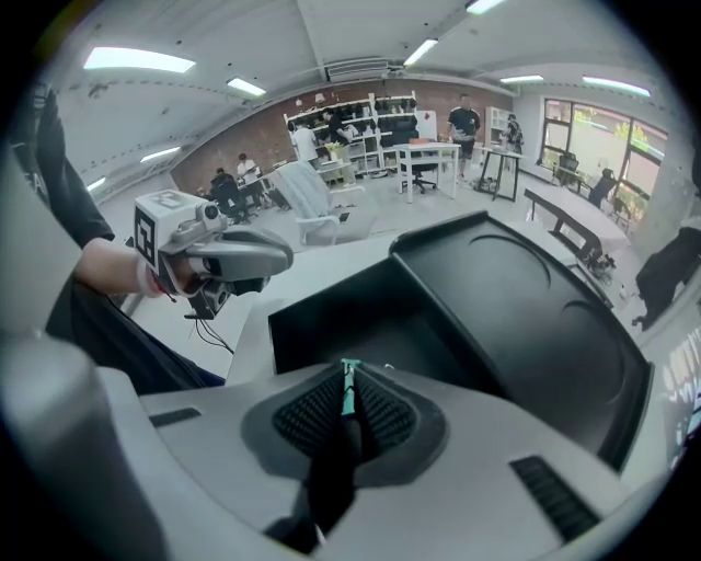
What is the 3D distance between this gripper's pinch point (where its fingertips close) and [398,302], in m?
0.099

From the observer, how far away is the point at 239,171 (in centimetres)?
322.9

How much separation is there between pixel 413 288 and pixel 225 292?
8.93 inches

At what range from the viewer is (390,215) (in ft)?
6.978

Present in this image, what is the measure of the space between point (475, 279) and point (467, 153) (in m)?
5.081

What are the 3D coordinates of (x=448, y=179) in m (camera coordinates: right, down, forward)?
(1.896, -2.092, 2.733)

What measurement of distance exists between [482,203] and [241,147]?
523.8 cm

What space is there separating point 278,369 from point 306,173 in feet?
4.322

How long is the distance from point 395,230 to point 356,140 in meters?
2.965

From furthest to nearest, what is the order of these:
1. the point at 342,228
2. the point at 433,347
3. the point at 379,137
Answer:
the point at 379,137 → the point at 342,228 → the point at 433,347

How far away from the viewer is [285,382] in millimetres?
72

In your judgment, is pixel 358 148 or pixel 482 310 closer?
pixel 482 310

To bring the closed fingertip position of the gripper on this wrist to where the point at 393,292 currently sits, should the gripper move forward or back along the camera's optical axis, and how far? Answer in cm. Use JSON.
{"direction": "forward", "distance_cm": 6.7}

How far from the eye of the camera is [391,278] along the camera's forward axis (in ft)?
0.540

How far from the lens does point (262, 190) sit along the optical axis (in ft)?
11.780

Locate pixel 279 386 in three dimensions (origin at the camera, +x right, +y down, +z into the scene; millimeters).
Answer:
(-36, 50, 68)

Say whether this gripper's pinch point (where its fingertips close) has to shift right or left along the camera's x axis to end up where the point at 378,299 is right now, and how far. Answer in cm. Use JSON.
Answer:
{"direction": "right", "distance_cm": 3.3}

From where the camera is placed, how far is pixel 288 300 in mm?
238

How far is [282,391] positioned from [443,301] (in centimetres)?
10.9

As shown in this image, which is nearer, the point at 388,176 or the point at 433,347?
the point at 433,347

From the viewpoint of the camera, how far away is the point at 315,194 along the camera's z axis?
111.5cm

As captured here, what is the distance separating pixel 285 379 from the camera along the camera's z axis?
7.6 cm

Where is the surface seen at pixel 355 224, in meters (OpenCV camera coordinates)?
(0.008, -0.417, 1.126)

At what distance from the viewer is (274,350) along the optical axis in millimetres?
121

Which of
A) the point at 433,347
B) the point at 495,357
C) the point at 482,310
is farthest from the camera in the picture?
the point at 433,347

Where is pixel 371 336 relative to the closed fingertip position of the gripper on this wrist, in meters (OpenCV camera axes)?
(0.026, 0.006, 0.068)

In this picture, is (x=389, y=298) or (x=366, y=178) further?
(x=366, y=178)
